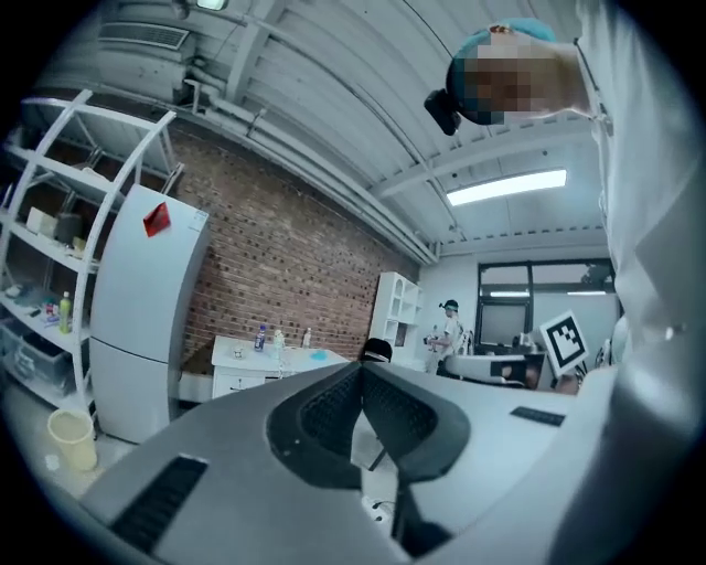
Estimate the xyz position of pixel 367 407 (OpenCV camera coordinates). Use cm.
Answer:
(0.8, 8.4, 9.4)

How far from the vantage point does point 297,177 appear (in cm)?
164.2

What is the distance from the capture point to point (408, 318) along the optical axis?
2481 mm

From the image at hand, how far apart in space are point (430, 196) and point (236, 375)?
272.2 cm

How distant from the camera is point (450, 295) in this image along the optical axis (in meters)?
2.749

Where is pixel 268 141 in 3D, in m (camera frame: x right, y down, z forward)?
(-0.789, -1.274, 1.161)

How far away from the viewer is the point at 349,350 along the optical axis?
2.083 meters

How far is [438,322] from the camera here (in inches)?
107.12

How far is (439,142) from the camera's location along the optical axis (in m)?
1.236

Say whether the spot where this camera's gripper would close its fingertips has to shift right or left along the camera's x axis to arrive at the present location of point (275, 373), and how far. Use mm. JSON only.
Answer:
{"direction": "left", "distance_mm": 518}

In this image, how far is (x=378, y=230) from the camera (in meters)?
2.514

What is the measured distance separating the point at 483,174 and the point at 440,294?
2.059m

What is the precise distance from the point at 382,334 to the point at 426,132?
229.6 cm

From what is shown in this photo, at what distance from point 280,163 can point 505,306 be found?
3.870 meters

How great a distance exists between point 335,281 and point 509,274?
297.7 cm

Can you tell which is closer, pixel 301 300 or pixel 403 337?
pixel 301 300

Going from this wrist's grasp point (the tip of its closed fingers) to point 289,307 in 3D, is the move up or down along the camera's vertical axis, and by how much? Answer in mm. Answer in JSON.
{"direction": "down", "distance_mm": 211}

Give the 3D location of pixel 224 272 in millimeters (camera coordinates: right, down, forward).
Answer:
(-1109, -76, 1210)

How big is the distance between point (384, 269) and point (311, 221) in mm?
1333

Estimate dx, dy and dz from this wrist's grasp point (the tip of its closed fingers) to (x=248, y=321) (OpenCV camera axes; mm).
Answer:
(-962, 313, 1223)

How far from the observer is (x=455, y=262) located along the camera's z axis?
2873 millimetres

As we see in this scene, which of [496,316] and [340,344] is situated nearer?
[340,344]

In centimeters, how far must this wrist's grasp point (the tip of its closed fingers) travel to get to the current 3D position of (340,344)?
203.4

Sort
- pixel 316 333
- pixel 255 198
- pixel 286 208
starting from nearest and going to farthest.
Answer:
1. pixel 255 198
2. pixel 286 208
3. pixel 316 333

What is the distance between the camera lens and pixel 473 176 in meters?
1.451

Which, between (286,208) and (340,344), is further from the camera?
(340,344)

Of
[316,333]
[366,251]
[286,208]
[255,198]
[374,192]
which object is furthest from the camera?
[366,251]
